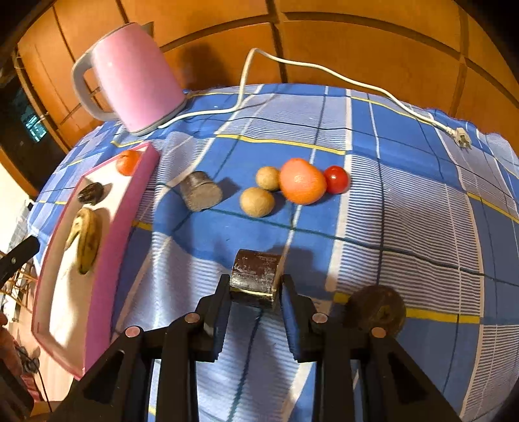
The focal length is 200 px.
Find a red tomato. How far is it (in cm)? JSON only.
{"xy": [336, 179], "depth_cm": 16.1}
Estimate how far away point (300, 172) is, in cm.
14.8
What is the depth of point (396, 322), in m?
0.090
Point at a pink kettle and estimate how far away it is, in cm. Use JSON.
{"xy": [133, 78], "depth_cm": 22.5}
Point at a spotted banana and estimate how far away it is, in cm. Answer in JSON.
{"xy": [87, 240], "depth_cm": 16.6}
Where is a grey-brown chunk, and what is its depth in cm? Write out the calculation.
Pixel: (200, 195)
Edges: (189, 173), (209, 208)
Size in pixels = sqrt((209 - 189)**2 + (208 - 173)**2) = 40 px
True size ~ 3.7 cm
Distance = focal length * true size / size in pixels = 200 * 3.7 / 40 = 18.5 cm
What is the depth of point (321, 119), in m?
0.237
